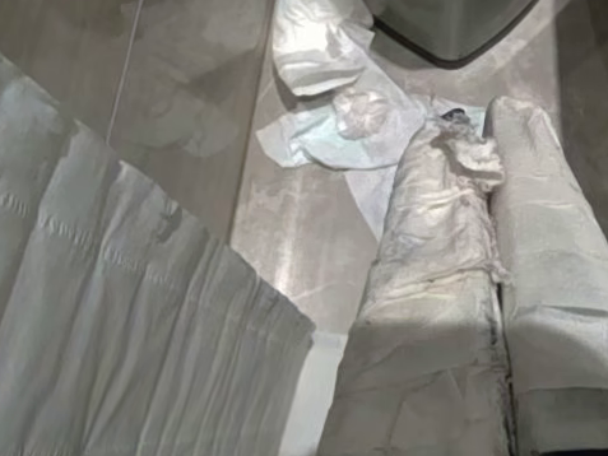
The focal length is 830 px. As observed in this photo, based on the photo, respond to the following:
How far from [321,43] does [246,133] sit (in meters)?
0.10

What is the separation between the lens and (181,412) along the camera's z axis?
35.0 centimetres

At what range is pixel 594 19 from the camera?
79.0 cm

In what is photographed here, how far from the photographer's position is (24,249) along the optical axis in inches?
7.67

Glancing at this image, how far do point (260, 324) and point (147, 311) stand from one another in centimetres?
18.6

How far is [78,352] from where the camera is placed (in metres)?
0.24

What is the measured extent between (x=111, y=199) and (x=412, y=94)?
55.8 centimetres

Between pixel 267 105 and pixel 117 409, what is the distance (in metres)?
0.53

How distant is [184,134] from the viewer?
0.61 meters

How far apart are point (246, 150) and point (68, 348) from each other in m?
0.56

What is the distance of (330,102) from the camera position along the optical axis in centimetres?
75.7

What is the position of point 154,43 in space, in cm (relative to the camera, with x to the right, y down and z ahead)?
(-9.0, -11.5, 53.0)

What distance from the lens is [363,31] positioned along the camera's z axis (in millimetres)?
753

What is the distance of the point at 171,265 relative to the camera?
0.29 m

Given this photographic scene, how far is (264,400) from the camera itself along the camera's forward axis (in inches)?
21.37

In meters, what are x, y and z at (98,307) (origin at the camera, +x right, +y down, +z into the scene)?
(-0.055, 0.021, 0.242)

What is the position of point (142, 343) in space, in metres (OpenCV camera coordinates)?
(-0.051, 0.036, 0.283)

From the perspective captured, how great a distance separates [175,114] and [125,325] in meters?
0.34
